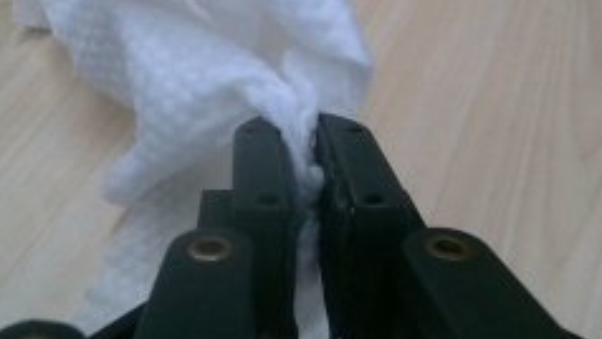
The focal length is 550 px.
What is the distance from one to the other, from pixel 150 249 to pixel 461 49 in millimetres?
126

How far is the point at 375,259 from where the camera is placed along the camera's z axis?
0.07 metres

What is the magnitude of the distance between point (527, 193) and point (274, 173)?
0.384ft

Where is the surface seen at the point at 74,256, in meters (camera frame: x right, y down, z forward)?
(-0.052, 0.020, 0.124)

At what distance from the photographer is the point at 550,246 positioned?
0.534ft

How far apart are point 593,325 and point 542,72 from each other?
82mm

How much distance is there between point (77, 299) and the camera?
0.380 feet

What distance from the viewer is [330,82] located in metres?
0.09

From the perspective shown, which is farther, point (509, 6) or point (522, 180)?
point (509, 6)

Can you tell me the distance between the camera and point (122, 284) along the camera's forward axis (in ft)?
0.36

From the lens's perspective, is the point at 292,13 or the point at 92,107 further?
the point at 92,107

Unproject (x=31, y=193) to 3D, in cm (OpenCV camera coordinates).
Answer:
(-6.5, 0.6, 12.7)

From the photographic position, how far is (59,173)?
130 millimetres

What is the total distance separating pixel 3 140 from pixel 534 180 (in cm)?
14.9

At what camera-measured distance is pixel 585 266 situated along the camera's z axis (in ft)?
0.54

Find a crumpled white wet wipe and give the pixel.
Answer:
(198, 39)

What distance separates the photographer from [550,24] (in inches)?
7.99

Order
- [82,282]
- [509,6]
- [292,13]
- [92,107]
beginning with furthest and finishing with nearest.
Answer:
[509,6], [92,107], [82,282], [292,13]
